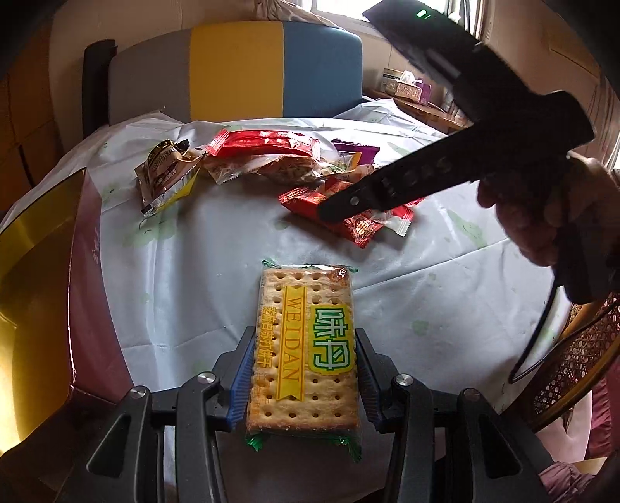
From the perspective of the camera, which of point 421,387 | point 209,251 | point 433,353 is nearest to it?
point 421,387

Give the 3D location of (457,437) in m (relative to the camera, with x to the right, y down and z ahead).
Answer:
(0.050, 0.054, 0.051)

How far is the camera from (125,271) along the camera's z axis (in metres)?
0.142

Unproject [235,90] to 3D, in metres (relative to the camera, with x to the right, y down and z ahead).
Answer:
(-0.269, -0.701, 0.705)

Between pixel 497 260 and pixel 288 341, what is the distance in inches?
9.53

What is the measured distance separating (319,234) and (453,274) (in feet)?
0.390

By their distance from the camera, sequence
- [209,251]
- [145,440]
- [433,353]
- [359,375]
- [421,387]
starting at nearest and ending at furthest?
[145,440] < [421,387] < [359,375] < [433,353] < [209,251]

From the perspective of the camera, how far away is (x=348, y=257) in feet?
0.560

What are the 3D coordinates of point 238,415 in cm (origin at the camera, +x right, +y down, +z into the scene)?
(-2.3, 5.2, 7.1)

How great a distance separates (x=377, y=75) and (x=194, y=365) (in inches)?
63.65

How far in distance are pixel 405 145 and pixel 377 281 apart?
15.36 inches

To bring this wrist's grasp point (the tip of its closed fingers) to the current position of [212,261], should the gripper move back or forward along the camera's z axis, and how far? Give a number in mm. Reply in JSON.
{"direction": "forward", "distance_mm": 25}

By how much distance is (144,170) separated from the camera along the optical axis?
20.7 cm

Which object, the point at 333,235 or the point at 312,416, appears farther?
the point at 333,235

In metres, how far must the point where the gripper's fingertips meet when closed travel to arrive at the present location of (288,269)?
0.036

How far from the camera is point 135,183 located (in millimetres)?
217

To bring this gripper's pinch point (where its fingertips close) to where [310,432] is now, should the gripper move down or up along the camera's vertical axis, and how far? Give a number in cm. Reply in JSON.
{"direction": "down", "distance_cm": 3.0}

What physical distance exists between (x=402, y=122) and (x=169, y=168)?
0.820 metres

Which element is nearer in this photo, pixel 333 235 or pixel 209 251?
pixel 209 251

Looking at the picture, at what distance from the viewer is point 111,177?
0.766ft

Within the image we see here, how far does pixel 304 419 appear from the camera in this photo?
8.1cm

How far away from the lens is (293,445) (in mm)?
91

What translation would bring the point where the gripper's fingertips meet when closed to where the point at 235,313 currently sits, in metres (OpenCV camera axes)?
(-0.040, -0.010, 0.001)

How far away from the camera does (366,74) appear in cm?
102.3

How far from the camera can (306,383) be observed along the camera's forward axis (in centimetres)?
9.1

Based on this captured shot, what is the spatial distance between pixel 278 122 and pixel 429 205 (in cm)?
31.3

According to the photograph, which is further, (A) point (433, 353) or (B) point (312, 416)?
(A) point (433, 353)
